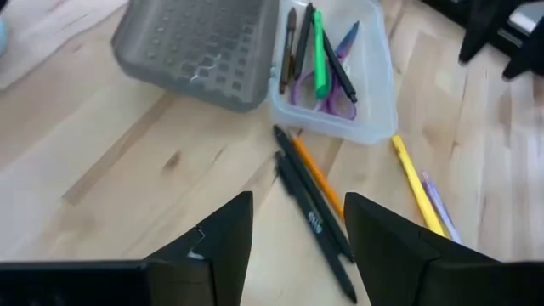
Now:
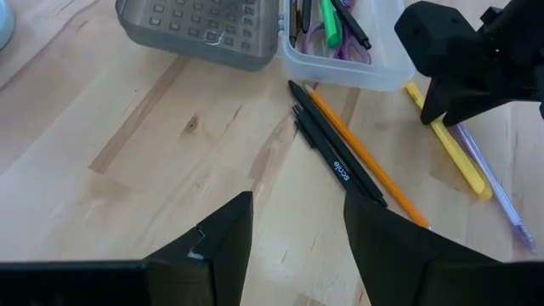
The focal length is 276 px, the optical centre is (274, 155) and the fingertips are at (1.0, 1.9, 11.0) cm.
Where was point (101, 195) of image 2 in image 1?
[70, 229]
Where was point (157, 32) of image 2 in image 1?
[150, 67]
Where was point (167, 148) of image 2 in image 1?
[145, 183]
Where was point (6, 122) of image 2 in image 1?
out of view
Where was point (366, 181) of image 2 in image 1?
[338, 235]
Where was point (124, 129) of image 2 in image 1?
[104, 160]
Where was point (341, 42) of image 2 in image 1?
[329, 93]
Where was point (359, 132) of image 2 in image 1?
[338, 182]
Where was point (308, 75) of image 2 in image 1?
[294, 123]
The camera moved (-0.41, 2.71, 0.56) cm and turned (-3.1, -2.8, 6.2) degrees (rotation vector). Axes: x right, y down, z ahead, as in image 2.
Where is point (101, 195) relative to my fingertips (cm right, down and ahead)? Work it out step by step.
In image 1: (70, 229)
Lens distortion: small
Without the rotation = (70, 229) rotated by (3.1, 2.8, -6.2) degrees = (101, 231)
Disparity in y = 231 − 195 = 36 px
Pixels from centre = 231 − 155 = 76 px
Depth = (focal length × move down − pixels from centre × move ahead) ÷ disparity = (276 × 2.71 − 76 × 0.56) ÷ 36 = (747.96 − 42.56) ÷ 36 = 705.4 ÷ 36 = 19.6 cm
Right of the camera = (x − centre x) × depth ÷ focal length = (101 − 274) × 19.6 ÷ 276 = -12.3 cm
Down from the camera = (y − centre y) × depth ÷ focal length = (195 − 155) × 19.6 ÷ 276 = 2.8 cm
From the fingertips = (right, down, depth) − fingertips = (-12.3, 2.8, 19.6) − (1.0, 1.9, 11.0) = (-13.3, 0.9, 8.6) cm
Would closing now pinch that exact spot? no
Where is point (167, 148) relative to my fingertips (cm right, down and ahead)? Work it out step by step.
In image 1: (145, 183)
Lens distortion: small
Without the rotation = (145, 183) rotated by (3.1, 2.8, -6.2) degrees = (165, 180)
Disparity in y = 180 − 148 = 32 px
Pixels from centre = 180 − 155 = 25 px
Depth = (focal length × move down − pixels from centre × move ahead) ÷ disparity = (276 × 2.71 − 25 × 0.56) ÷ 32 = (747.96 − 14) ÷ 32 = 733.96 ÷ 32 = 22.9 cm
Right of the camera = (x − centre x) × depth ÷ focal length = (167 − 274) × 22.9 ÷ 276 = -8.9 cm
Down from the camera = (y − centre y) × depth ÷ focal length = (148 − 155) × 22.9 ÷ 276 = -0.6 cm
From the fingertips = (right, down, depth) − fingertips = (-8.9, -0.6, 22.9) − (1.0, 1.9, 11.0) = (-9.9, -2.5, 11.9) cm
Would closing now pinch that exact spot? no
